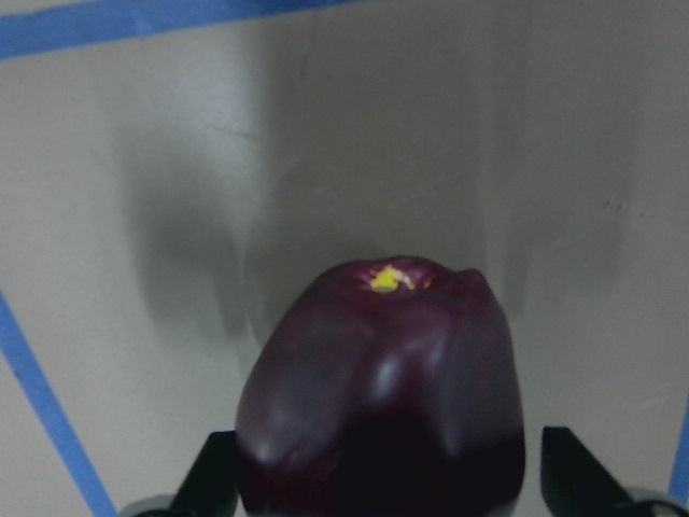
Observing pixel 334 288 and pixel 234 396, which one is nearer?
pixel 334 288

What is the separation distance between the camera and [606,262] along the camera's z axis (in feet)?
0.559

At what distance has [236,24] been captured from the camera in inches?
5.12

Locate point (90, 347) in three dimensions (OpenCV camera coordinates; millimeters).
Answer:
(-93, 32, 178)

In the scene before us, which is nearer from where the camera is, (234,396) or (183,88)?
(183,88)

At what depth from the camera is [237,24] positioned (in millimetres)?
130

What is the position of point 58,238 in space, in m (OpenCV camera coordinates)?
(-0.092, -0.006, 0.157)

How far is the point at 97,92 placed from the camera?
0.137m

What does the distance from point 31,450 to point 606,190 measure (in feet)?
0.759

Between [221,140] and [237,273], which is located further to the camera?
[237,273]

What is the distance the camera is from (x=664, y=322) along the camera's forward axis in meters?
0.183

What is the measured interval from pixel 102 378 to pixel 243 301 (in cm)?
6.3

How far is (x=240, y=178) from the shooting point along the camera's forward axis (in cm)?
15.0

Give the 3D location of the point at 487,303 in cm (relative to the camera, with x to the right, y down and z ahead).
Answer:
(4.1, 1.4, 15.5)

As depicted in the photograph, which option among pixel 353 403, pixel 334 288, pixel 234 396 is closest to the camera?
pixel 353 403

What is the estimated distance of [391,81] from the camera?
139 millimetres

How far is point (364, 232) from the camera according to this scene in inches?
6.30

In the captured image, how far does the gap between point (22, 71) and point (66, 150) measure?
0.88 inches

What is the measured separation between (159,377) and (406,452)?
0.102 meters

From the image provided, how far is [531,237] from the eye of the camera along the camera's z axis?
0.164m

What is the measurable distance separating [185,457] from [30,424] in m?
0.059

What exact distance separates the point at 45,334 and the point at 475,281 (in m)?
0.147

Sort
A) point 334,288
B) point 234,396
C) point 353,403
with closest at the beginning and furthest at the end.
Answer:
1. point 353,403
2. point 334,288
3. point 234,396
